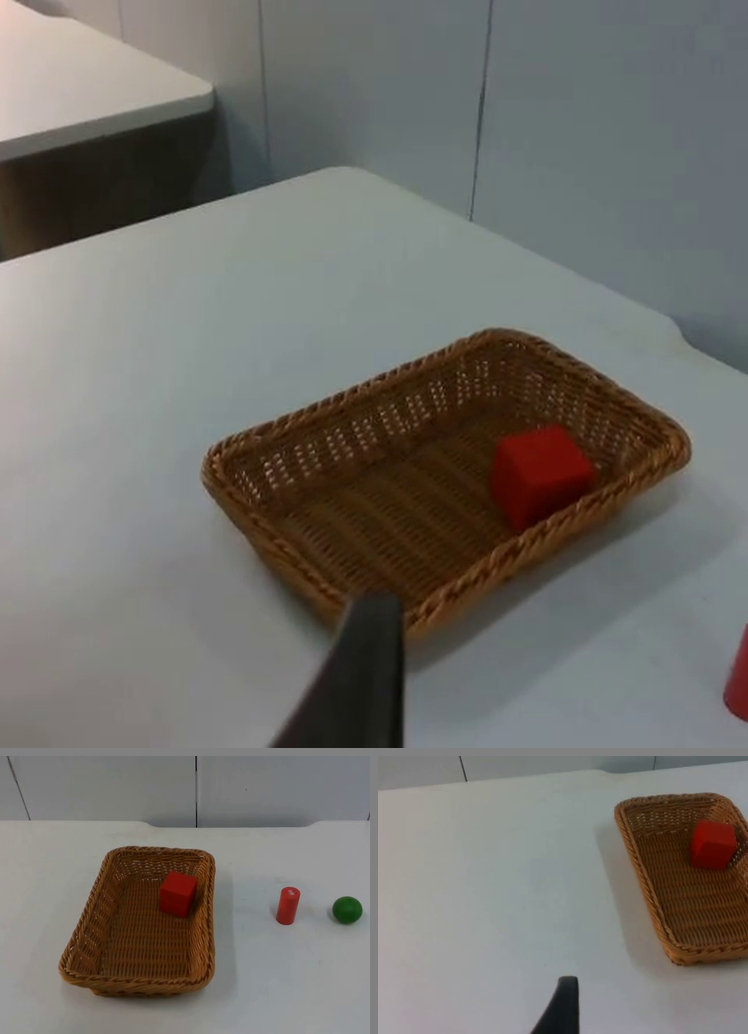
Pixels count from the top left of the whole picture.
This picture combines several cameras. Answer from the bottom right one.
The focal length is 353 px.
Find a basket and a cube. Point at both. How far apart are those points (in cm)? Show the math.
Basket: at (641, 878), depth ≈ 48.0 cm
Cube: at (711, 844), depth ≈ 51.9 cm
Difference in the image plane ≈ 12.1 cm
Depth difference = 51.9 − 48.0 = 3.9 cm
Total distance = √(difference in the image plane² + depth difference²) = √(12.1² + 3.9²) = 12.7 cm
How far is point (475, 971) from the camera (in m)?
0.46
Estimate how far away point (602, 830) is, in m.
0.65
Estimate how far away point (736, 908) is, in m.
0.51
